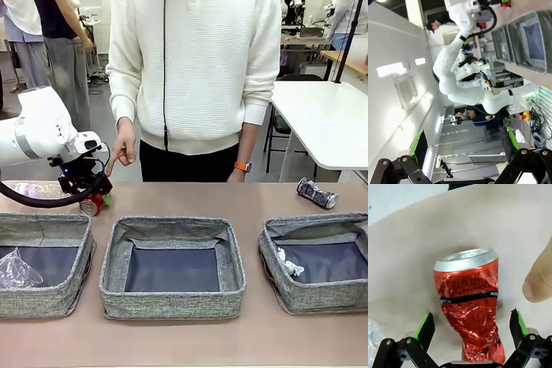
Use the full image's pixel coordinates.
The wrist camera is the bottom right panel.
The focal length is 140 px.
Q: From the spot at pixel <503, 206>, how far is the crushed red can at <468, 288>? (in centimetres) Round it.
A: 9
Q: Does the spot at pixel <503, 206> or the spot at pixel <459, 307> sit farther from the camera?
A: spot at pixel <503, 206>
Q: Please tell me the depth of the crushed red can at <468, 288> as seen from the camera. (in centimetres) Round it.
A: 10
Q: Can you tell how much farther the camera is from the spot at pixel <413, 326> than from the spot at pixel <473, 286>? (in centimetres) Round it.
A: 5
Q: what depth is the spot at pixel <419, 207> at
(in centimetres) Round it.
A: 11
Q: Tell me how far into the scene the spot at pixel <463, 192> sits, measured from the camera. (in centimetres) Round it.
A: 12
